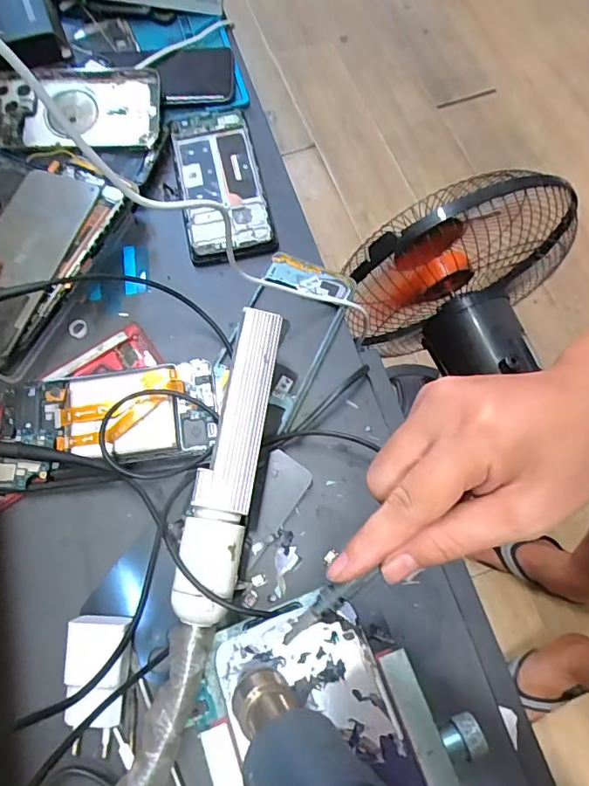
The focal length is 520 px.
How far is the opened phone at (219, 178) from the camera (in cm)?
46.5
